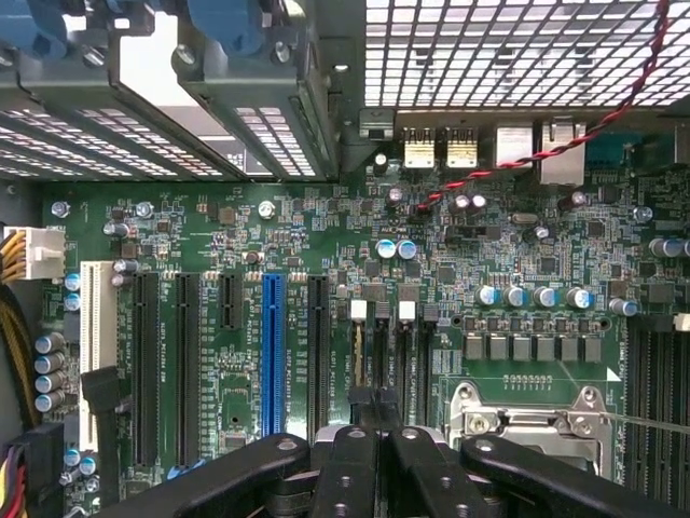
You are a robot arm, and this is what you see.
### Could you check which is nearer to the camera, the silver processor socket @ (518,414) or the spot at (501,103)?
spot at (501,103)

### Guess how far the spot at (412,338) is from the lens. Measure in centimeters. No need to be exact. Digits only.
19

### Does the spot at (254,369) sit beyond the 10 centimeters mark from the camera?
Yes

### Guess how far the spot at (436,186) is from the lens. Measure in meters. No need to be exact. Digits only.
0.19

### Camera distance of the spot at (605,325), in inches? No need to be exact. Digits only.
8

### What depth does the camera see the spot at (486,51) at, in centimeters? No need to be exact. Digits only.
12

